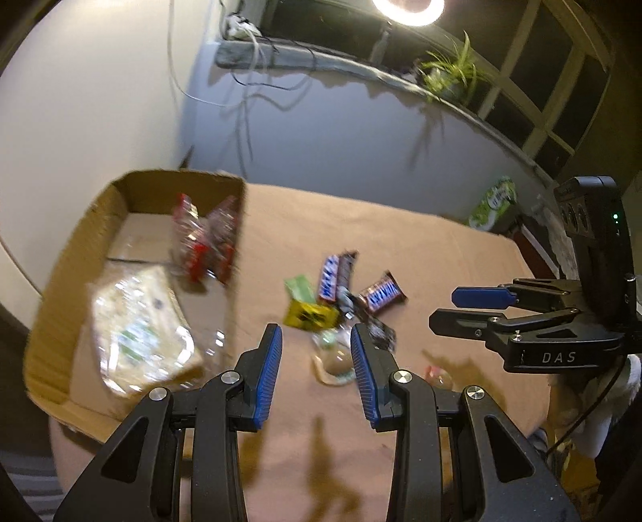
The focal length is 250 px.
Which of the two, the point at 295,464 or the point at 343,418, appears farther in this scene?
the point at 343,418

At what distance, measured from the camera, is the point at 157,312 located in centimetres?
16.2

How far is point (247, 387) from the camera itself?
0.248 feet

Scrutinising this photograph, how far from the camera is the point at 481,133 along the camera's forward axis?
24.90 inches

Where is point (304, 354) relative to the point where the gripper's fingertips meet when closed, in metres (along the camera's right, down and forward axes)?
(-0.010, 0.045, 0.085)

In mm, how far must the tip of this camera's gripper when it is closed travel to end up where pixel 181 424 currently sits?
85

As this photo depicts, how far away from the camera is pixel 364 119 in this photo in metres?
0.619

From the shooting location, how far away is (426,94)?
0.535m

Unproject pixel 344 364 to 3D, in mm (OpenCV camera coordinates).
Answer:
(26, 89, 211)

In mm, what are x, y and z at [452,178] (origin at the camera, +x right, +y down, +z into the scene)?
(524, -342, 794)

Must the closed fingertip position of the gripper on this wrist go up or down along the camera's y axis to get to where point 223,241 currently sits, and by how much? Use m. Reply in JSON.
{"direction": "up", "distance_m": 0.059}

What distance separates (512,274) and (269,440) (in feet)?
1.730

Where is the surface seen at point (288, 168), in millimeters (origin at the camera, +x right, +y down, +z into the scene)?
(-87, -315, 733)

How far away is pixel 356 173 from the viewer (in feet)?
2.520

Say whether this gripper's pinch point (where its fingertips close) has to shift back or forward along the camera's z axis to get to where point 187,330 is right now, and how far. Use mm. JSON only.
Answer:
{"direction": "forward", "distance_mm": 34}

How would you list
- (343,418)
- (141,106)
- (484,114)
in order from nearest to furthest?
(343,418) < (141,106) < (484,114)

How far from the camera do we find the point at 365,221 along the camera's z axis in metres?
0.358

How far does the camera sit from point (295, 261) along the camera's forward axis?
0.914ft

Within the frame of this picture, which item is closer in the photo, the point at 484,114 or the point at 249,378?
the point at 249,378

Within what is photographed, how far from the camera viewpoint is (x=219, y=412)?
0.200 feet

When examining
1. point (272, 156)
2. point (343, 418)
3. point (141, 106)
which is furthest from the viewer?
point (272, 156)

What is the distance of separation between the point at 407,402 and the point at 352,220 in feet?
1.010

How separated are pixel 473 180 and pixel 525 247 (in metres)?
0.366

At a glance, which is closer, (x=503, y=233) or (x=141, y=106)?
(x=141, y=106)

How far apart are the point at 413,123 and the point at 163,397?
0.829m

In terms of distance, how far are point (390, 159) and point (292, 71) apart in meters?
0.421

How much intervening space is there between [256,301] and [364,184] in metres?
0.696
